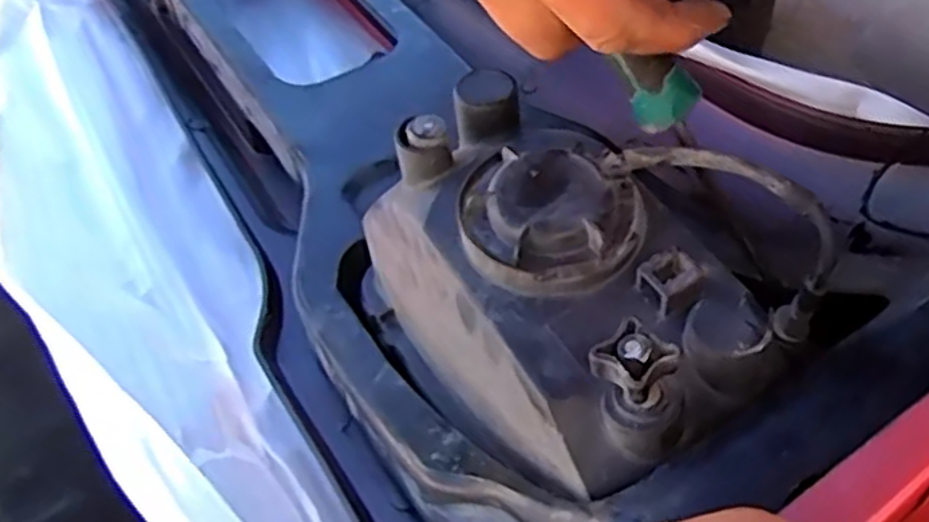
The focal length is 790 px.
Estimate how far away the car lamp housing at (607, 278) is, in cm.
32.5
